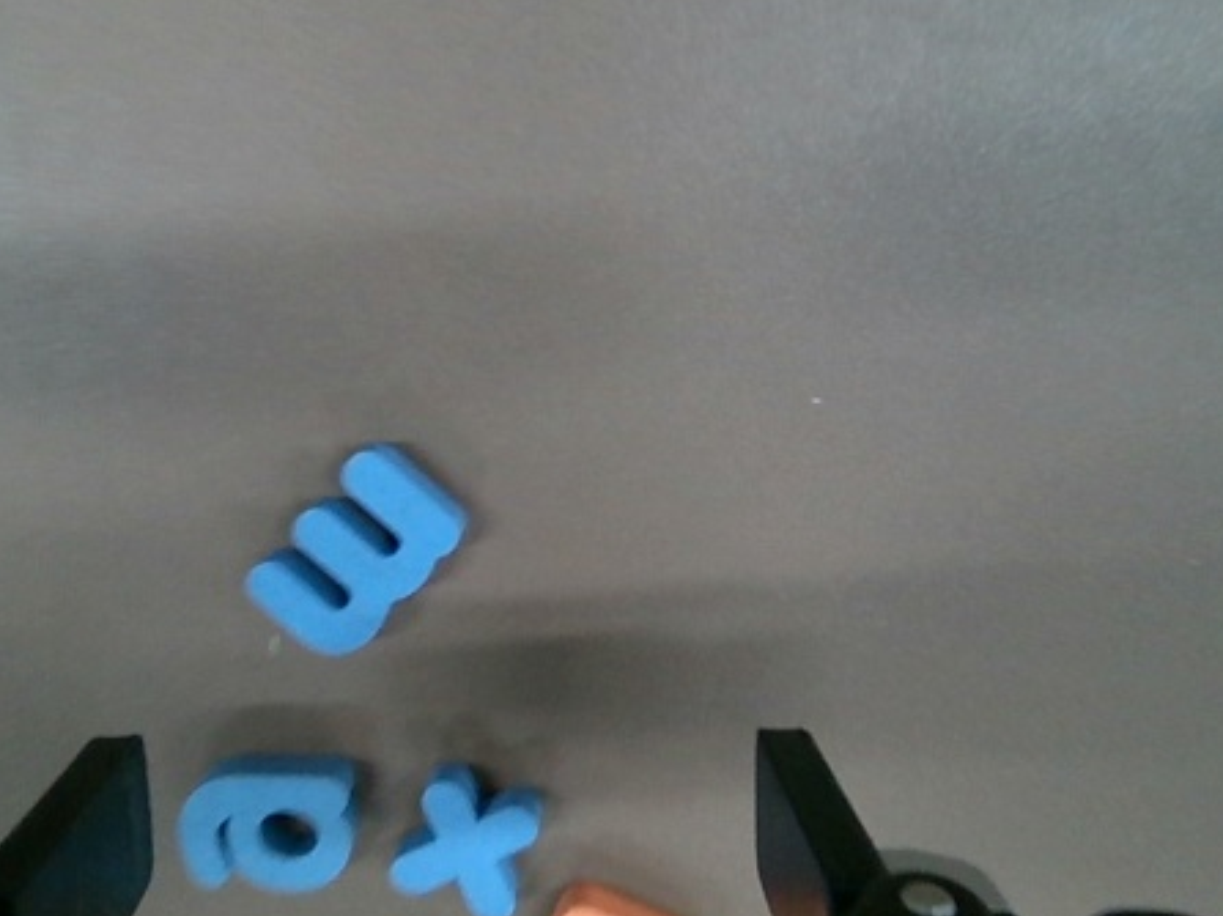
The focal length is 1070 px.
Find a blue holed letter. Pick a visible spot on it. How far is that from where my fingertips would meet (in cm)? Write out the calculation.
Where the fingertips would meet: pixel (452, 755), depth ≈ 16.4 cm
Blue holed letter: pixel (270, 818), depth ≈ 20.1 cm
Ahead = object depth − fingertip depth = 20.1 − 16.4 = 3.7 cm
Right of the fingertips ≈ -3.7 cm
Down from the fingertips ≈ 2.6 cm
Straight-line distance = √(ahead² + right² + down²) = √(3.7² + (-3.7)² + 2.6²) = 5.8 cm
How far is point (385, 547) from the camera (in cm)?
19.1
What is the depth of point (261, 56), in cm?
18.2
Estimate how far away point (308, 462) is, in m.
0.193
